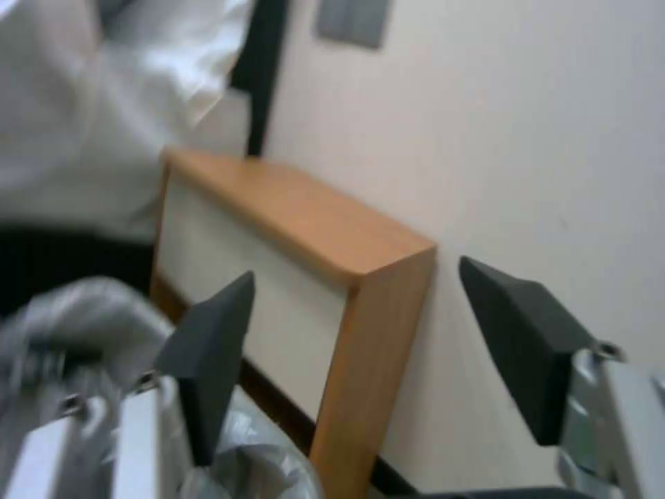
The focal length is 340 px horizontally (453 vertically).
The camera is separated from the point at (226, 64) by 68.1 cm.
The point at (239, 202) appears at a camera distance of 44.1 cm.
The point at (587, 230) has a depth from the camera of 51.2 cm.
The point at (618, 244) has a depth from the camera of 49.4 cm.
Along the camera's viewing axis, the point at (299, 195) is 58.3 cm out.
